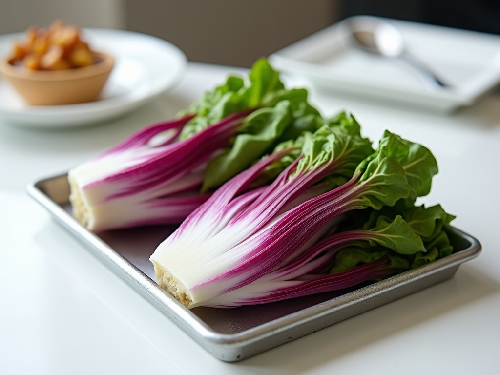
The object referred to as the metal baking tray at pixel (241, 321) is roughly 273mm long.
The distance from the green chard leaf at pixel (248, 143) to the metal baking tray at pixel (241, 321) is 158mm.
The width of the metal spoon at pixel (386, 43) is 36mm.
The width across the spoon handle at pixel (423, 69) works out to 10mm.
